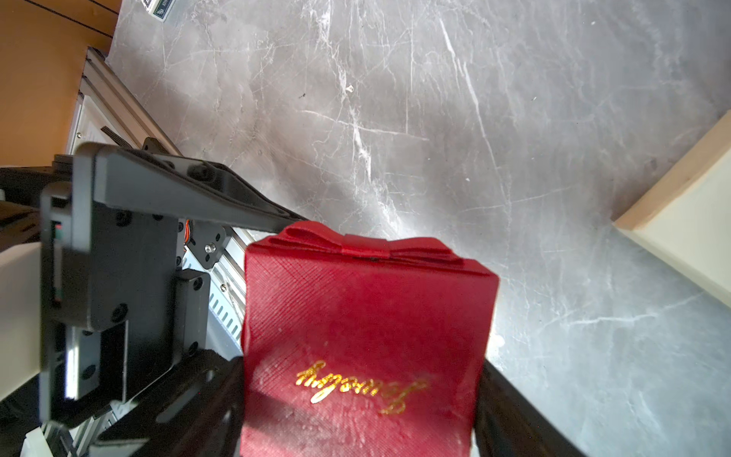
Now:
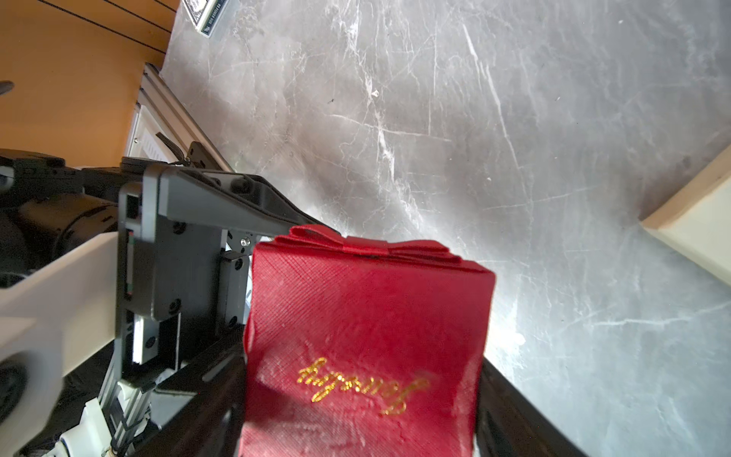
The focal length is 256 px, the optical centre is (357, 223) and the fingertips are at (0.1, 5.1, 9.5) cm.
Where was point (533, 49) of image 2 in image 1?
[510, 47]
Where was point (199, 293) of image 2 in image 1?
[151, 310]
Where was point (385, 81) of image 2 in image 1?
[360, 76]
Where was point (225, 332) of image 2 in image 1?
[185, 360]
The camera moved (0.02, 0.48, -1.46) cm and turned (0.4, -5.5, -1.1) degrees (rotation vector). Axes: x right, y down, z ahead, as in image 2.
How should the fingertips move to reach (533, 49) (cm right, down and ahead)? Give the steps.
Same point in image 1: (510, 47)
Lens distortion: small
Without the rotation = (510, 47) rotated by (-0.4, 5.5, 1.1) degrees = (548, 41)
Parallax in x = 548 - 533 = 15 px
Pixels from centre = 548 - 357 = 191 px
Depth = (focal length × move right - pixels from centre × move ahead) / parallax = (256 × 0.02 - 191 × (-1.46)) / 15 = (5.12 - (-278.86)) / 15 = 283.98 / 15 = 18.9 cm
Right of the camera ≈ 13.0 cm
Down from the camera ≈ -12.0 cm
From the fingertips = (right, down, depth) - fingertips = (13.0, -12.0, 18.9) - (0.1, 5.1, 9.5) = (12.9, -17.1, 9.4) cm
If I closed now, would that point be between the fingertips? no
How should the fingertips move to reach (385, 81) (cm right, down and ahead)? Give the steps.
Same point in image 1: (360, 76)
Lens distortion: small
Without the rotation = (360, 76) rotated by (-0.4, 5.5, 1.1) degrees = (387, 78)
Parallax in y = 78 - 81 = -3 px, too small to triangulate
Depth by eye ≈ 25.7 cm
Right of the camera ≈ 2.8 cm
Down from the camera ≈ -13.2 cm
From the fingertips = (right, down, depth) - fingertips = (2.8, -13.2, 25.7) - (0.1, 5.1, 9.5) = (2.7, -18.3, 16.2) cm
If I closed now, would that point be between the fingertips? no
